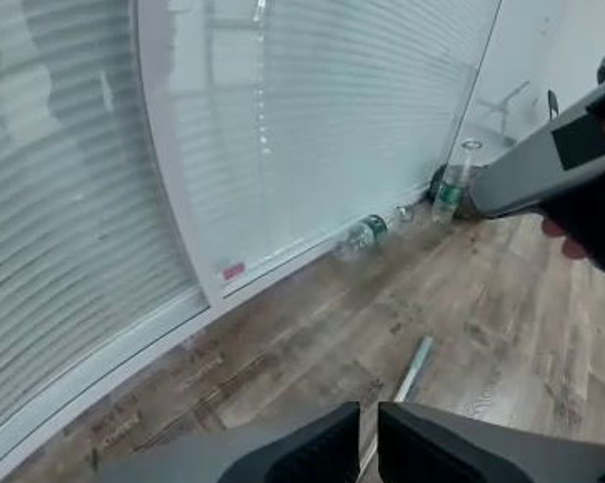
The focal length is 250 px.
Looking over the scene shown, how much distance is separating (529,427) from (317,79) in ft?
2.856

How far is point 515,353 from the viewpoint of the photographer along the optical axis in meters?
0.447

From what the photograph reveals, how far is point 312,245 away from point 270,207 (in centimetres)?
18.2

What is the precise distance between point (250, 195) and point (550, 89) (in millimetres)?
3446

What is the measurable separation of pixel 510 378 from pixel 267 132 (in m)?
0.762

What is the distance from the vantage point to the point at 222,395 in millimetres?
432

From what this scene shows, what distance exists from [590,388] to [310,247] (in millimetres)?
917

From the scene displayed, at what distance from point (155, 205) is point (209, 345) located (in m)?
0.298

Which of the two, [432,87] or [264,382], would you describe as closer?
[264,382]

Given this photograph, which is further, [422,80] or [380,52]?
[422,80]

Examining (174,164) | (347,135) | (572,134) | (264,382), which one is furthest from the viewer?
(347,135)

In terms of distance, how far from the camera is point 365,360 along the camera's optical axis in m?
0.479

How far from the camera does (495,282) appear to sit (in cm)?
64.8

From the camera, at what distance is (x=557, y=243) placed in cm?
85.5

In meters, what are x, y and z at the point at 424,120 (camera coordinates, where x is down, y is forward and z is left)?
(-0.442, 0.789, -0.401)

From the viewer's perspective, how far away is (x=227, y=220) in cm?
51.4

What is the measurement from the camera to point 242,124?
1.446 feet

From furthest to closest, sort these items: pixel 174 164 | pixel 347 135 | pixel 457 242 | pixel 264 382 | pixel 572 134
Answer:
pixel 457 242 → pixel 347 135 → pixel 264 382 → pixel 174 164 → pixel 572 134

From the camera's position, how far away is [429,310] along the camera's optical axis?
574mm

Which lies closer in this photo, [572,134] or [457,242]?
[572,134]

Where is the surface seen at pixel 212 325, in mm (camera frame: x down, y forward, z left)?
(182, 556, 208)

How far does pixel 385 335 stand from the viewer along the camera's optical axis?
52.5cm

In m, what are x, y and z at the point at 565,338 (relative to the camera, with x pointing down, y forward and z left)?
(0.278, 0.455, -0.782)
